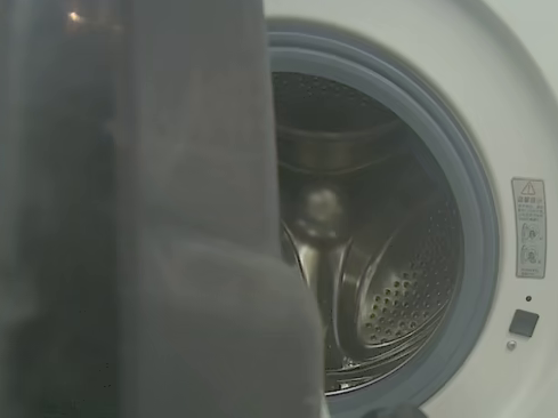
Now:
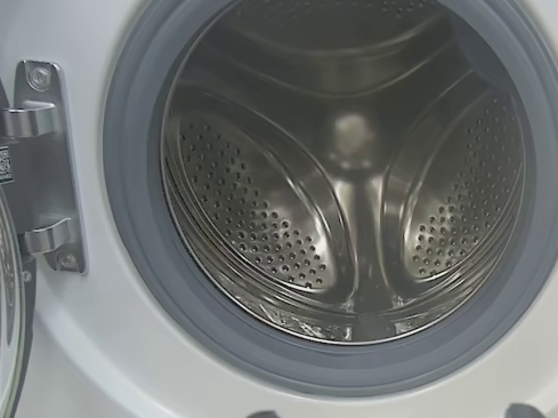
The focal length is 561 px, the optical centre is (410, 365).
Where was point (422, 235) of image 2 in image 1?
[377, 305]
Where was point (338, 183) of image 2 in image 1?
[303, 247]
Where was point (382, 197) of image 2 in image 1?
[343, 265]
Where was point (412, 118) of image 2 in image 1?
[378, 200]
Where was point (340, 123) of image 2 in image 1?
[314, 196]
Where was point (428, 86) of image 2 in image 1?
[395, 174]
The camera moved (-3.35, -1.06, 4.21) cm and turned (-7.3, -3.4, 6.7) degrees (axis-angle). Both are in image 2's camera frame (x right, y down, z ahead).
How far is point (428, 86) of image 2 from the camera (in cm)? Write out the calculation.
Same point in image 1: (395, 174)
Lens distortion: small
Without the rotation = (395, 174) rotated by (7.3, 3.4, -6.7) degrees = (401, 92)
Disparity in x = 401 - 428 = -27 px
Pixels from centre = 401 - 410 = -9 px
Depth = (focal length · move right - pixels from centre · move ahead) / disparity = (561 · (-3.35) - (-9) · 4.21) / (-27) = (-1879.35 - (-37.89)) / (-27) = -1841.46 / (-27) = 68.2 cm
